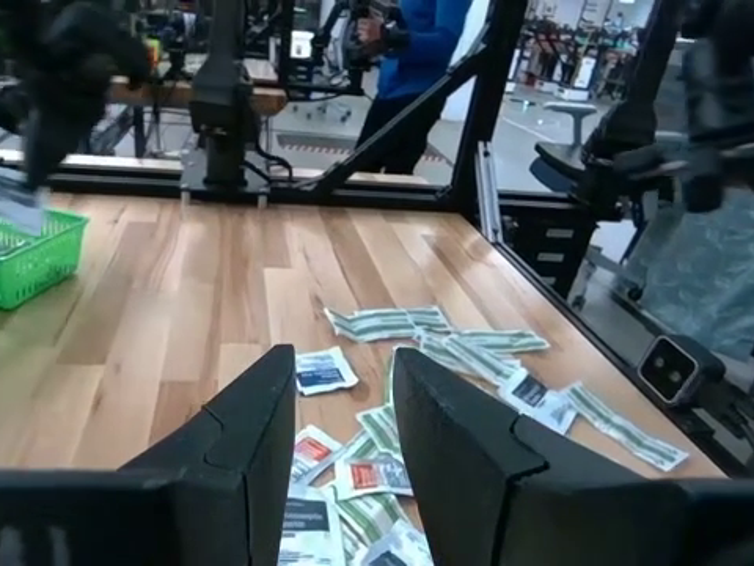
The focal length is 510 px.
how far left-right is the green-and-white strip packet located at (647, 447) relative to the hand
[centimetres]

Right by 24.4 centimetres.

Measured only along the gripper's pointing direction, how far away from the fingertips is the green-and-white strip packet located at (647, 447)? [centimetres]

22.0 centimetres.

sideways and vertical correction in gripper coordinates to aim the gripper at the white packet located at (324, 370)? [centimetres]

Right by 0.2 centimetres and down by 15.2 centimetres.

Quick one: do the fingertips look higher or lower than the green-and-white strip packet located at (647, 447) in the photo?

Higher.

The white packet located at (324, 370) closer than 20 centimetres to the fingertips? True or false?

False.

